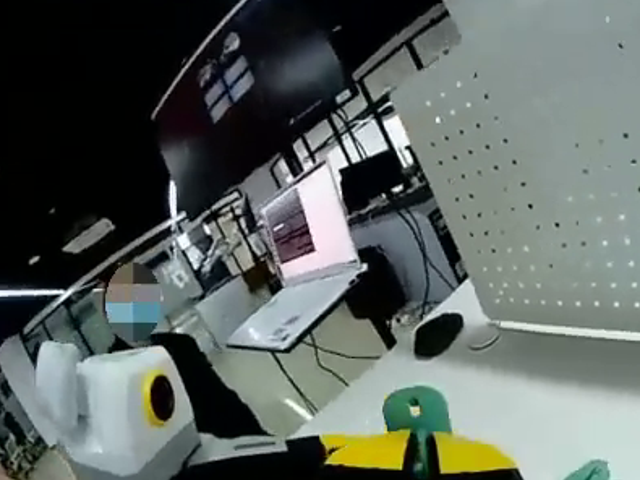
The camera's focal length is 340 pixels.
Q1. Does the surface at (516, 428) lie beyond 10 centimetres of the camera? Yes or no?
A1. yes

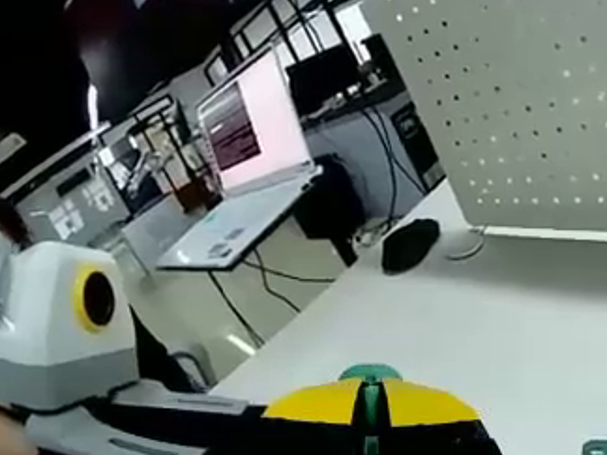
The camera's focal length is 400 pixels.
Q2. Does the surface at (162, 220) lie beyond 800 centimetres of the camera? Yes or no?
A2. no

